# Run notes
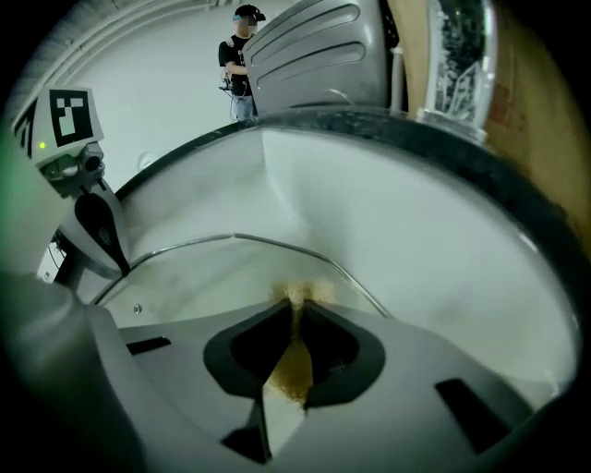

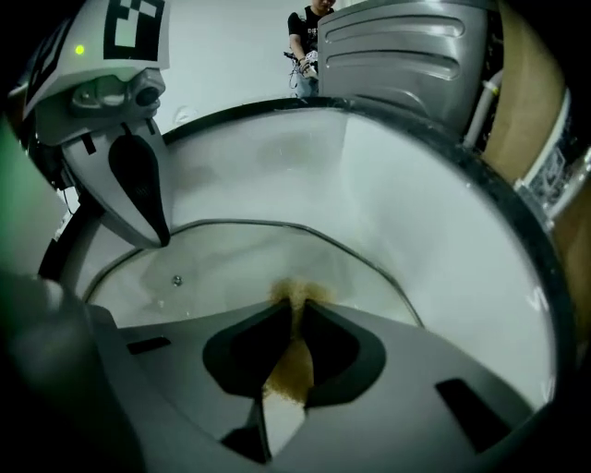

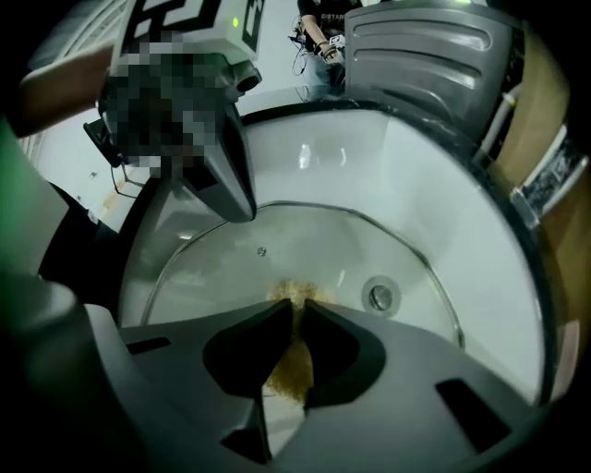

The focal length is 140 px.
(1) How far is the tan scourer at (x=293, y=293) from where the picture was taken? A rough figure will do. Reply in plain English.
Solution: The depth is 0.12m.
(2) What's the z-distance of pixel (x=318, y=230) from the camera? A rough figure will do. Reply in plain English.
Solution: Depth: 0.19m.
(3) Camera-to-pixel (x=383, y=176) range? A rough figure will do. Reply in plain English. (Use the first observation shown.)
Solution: Roughly 0.07m from the viewpoint.
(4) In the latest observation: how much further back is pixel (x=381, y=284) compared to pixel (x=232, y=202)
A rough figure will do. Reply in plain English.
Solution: 0.07m more distance.
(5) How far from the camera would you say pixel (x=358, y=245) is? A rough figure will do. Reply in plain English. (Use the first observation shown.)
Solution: Depth: 0.11m.
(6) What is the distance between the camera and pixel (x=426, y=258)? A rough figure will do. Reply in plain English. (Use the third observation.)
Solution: Approximately 0.15m.
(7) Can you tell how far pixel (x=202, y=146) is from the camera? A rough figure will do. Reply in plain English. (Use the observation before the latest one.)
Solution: Estimated at 0.13m.
